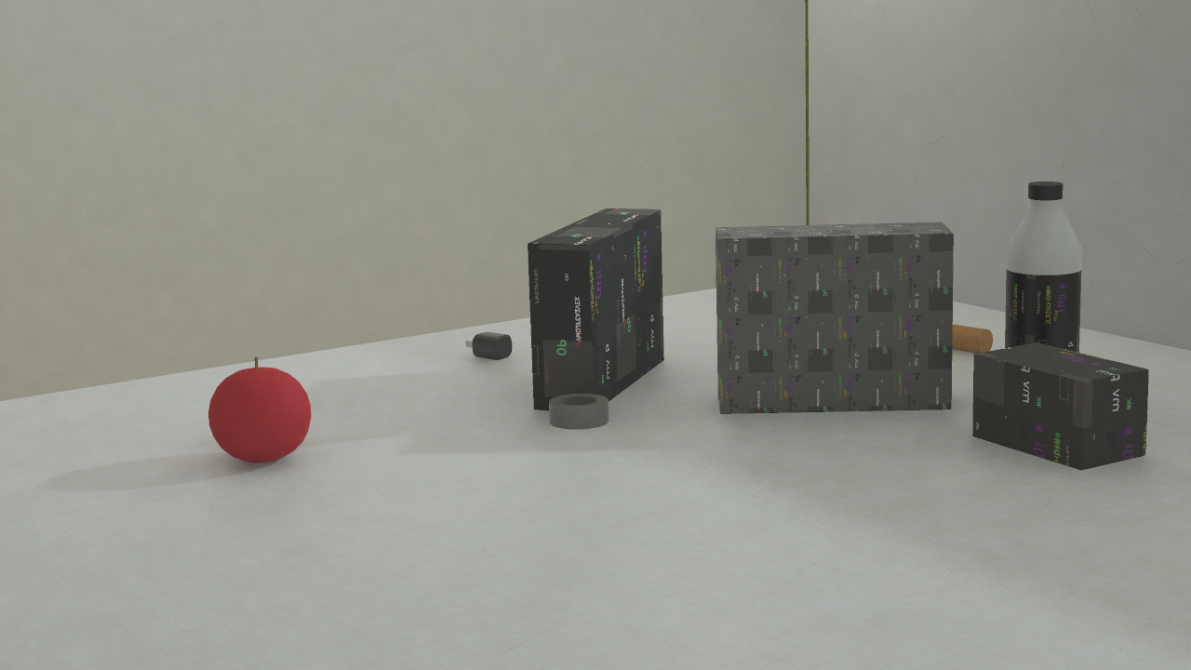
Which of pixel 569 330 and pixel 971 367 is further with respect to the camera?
pixel 971 367

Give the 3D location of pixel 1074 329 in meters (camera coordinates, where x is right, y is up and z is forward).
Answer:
(0.428, 0.005, 1.637)

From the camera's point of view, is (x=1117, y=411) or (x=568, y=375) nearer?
(x=1117, y=411)

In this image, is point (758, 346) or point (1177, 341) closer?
point (758, 346)

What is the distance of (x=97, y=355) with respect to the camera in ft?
12.911

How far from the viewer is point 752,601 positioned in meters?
1.169

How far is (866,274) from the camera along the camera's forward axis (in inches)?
62.81

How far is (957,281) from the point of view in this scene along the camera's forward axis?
6.809ft

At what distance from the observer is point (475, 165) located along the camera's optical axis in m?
4.470

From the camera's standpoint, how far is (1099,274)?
1898 millimetres

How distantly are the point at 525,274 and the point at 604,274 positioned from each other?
9.732 ft

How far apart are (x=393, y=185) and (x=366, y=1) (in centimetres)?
43.3

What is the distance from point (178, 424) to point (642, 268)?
1.502 feet

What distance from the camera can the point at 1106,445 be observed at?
4.713 feet

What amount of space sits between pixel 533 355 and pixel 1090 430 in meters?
0.497

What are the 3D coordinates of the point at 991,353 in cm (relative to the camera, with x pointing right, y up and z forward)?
(32.8, -1.5, 151.6)

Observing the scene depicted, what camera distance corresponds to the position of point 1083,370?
1.447 m
